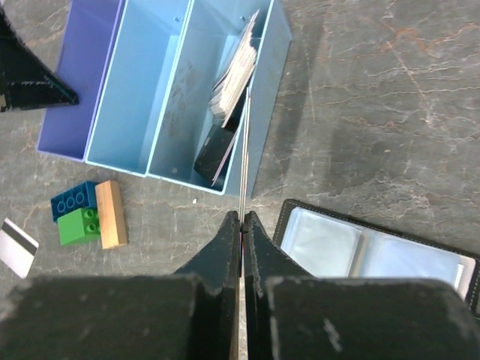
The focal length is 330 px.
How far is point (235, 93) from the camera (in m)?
0.251
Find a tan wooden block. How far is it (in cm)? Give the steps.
Pixel: (107, 190)
Edges: (106, 182), (115, 247)
Size in pixels = √((115 - 106)² + (247 - 182)²) = 66 px
Real size ≈ 7.5 cm
Depth = focal length × real size / size in pixels = 330 × 7.5 / 66 = 37.5 cm
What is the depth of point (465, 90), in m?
0.254
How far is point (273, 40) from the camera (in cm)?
26.9
